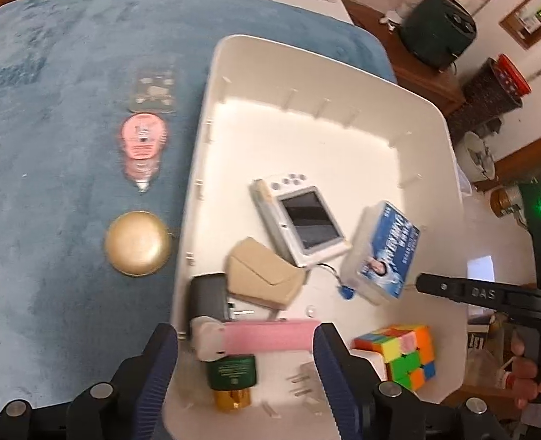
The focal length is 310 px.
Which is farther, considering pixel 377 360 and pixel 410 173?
pixel 410 173

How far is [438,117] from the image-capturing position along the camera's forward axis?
11.38 inches

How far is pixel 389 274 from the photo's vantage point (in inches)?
10.65

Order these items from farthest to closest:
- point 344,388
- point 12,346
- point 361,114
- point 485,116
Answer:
point 485,116
point 361,114
point 12,346
point 344,388

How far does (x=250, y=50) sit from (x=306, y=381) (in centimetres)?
30.0

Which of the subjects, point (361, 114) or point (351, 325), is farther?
point (361, 114)

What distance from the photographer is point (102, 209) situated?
9.49 inches

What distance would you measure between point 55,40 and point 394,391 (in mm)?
462

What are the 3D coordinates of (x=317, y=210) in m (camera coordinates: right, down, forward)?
(0.042, -0.009, 0.272)

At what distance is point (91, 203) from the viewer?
0.24m

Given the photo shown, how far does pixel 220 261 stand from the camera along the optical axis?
0.26m

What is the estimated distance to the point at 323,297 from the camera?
26.0cm

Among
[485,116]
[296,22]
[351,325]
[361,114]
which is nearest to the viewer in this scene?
[351,325]

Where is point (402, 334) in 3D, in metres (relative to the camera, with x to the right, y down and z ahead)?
(0.117, 0.095, 0.236)

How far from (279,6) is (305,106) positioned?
0.734 feet

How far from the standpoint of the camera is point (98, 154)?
0.25m

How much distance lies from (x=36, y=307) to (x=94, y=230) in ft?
0.29

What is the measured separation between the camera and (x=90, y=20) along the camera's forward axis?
29.3 cm

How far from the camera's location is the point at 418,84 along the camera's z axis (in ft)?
3.34

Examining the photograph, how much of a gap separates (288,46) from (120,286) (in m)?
0.25

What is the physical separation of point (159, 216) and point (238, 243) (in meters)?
0.07

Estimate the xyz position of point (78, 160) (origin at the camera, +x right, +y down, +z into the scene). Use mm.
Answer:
(-178, -61, 245)

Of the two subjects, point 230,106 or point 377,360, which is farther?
point 230,106
